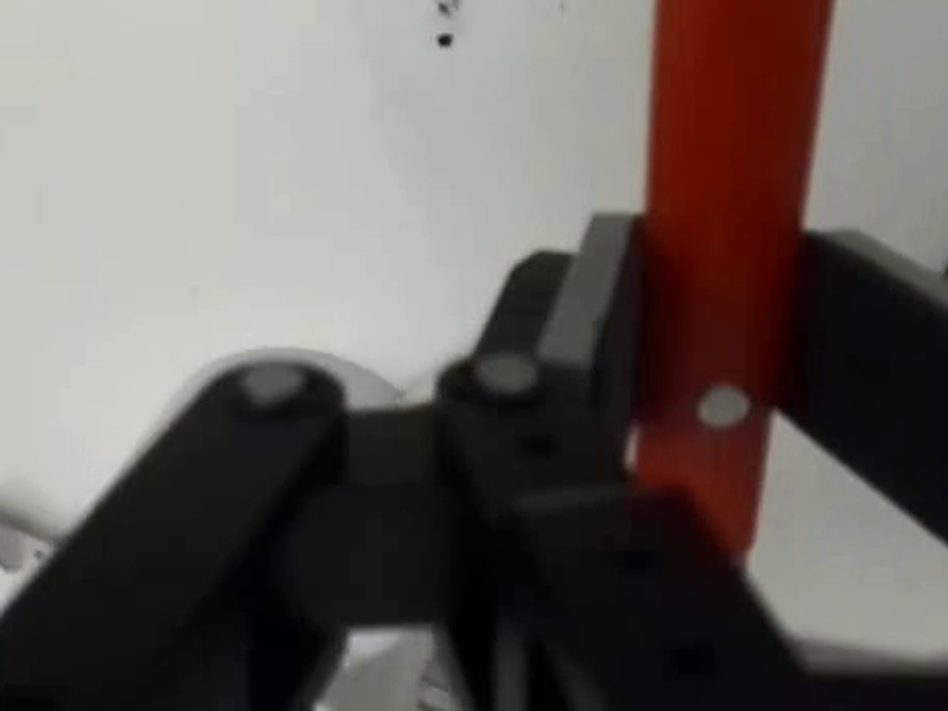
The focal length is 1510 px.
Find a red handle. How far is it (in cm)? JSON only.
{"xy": [757, 17], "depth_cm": 14.4}
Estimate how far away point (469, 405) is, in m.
0.121
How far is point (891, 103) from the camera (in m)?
0.311
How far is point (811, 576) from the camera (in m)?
0.352
